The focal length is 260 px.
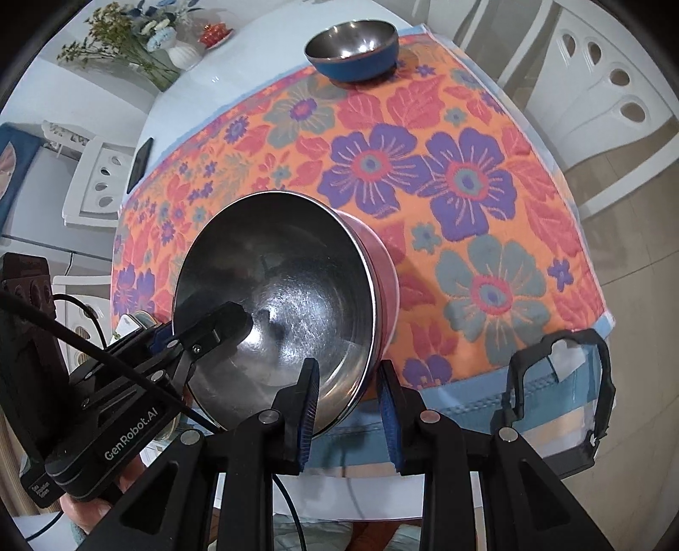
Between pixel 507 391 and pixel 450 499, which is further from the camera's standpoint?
pixel 507 391

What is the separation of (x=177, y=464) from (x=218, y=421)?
0.074 m

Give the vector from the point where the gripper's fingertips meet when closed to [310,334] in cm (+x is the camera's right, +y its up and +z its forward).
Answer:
(-2.0, 1.7, 2.4)

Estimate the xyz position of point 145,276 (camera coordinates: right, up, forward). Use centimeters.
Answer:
(-33.5, 4.2, 35.4)

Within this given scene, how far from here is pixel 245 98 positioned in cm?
32.9

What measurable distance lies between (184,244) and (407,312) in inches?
12.37

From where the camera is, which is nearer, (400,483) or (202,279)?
(202,279)

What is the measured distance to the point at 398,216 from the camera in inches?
8.73

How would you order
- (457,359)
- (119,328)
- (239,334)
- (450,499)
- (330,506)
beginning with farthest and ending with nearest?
(119,328)
(330,506)
(457,359)
(239,334)
(450,499)

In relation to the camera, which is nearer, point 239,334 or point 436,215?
point 239,334

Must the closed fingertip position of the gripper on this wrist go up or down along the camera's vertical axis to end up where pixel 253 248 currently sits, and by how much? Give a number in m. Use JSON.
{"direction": "up", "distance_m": 0.067}

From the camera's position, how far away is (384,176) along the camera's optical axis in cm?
23.0

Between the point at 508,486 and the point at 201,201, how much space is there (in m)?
0.411

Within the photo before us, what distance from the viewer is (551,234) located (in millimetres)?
171

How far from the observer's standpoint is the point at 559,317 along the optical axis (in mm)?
164

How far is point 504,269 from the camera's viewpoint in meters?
0.187

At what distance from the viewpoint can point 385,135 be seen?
23.4 cm

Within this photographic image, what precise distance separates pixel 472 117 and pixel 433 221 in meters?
0.137

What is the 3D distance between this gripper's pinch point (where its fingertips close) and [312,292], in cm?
5.0

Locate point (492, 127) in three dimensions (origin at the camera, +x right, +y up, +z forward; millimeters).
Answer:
(154, 177, 191)

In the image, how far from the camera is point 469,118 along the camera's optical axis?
0.200m

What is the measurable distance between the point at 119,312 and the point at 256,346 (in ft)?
1.479

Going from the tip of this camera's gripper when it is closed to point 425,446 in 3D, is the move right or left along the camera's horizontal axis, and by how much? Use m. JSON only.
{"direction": "right", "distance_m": 0.024}

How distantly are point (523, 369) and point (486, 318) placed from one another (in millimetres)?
53

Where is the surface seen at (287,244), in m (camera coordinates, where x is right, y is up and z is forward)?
(-0.030, 0.031, 0.140)

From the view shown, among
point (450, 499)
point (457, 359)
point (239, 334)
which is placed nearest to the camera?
point (450, 499)

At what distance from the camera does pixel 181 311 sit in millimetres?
132
